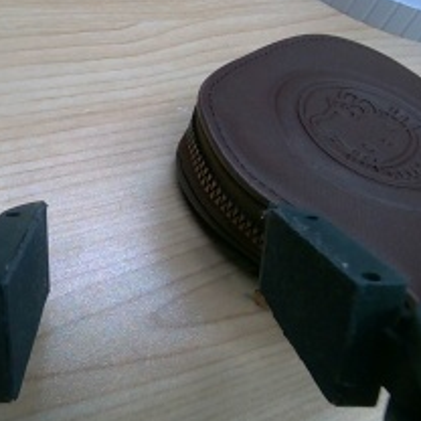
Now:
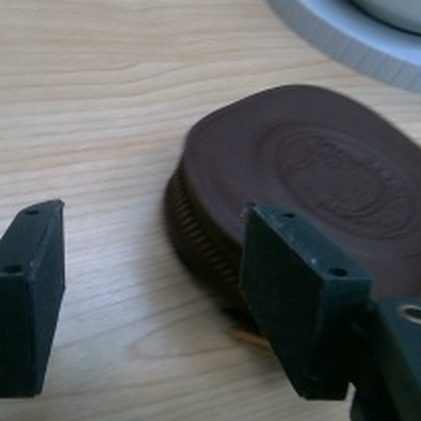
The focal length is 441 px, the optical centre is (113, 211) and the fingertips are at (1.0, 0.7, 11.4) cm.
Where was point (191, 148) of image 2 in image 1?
[206, 103]
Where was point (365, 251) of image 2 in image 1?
[399, 203]
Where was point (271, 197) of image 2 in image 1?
[295, 149]
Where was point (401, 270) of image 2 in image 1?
out of view
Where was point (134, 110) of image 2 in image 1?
[138, 70]
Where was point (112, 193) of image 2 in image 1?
[121, 157]
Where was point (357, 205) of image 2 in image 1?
[386, 155]
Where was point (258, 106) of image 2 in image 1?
[273, 57]
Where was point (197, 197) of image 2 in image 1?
[215, 153]
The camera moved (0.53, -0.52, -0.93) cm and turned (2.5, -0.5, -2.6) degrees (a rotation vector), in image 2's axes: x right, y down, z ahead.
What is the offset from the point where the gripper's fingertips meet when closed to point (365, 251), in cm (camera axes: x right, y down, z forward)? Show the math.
In image 1: (399, 203)
Lens distortion: small
Corrected for the turn = (399, 203) rotated by (-2.5, 0.5, 2.6) degrees = (404, 235)
Parallax in x = 404 - 365 = 39 px
Pixels from centre = 404 - 113 = 291 px
Depth = (focal length * move right - pixels from centre * move ahead) / parallax = (441 * 0.53 - 291 * (-0.93)) / 39 = (233.73 - (-270.63)) / 39 = 504.36 / 39 = 12.9 cm
Right of the camera = (x - centre x) * depth / focal length = (365 - 113) * 12.9 / 441 = 7.4 cm
Down from the camera = (y - centre y) * depth / focal length = (251 - 211) * 12.9 / 441 = 1.2 cm
Offset = (right, down, depth) - fingertips = (7.4, 1.2, 12.9) - (1.0, 0.7, 11.4) = (6.4, 0.5, 1.5) cm
Between the fingers? no
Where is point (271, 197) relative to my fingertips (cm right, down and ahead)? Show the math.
In image 1: (295, 149)
Lens distortion: small
Corrected for the turn = (295, 149) rotated by (-2.5, 0.5, 2.6) degrees = (301, 177)
Parallax in x = 301 - 271 = 30 px
Pixels from centre = 301 - 113 = 188 px
Depth = (focal length * move right - pixels from centre * move ahead) / parallax = (441 * 0.53 - 188 * (-0.93)) / 30 = (233.73 - (-174.84)) / 30 = 408.57 / 30 = 13.6 cm
Right of the camera = (x - centre x) * depth / focal length = (271 - 113) * 13.6 / 441 = 4.9 cm
Down from the camera = (y - centre y) * depth / focal length = (197 - 211) * 13.6 / 441 = -0.4 cm
Offset = (right, down, depth) - fingertips = (4.9, -0.4, 13.6) - (1.0, 0.7, 11.4) = (3.9, -1.1, 2.2) cm
Between the fingers? no
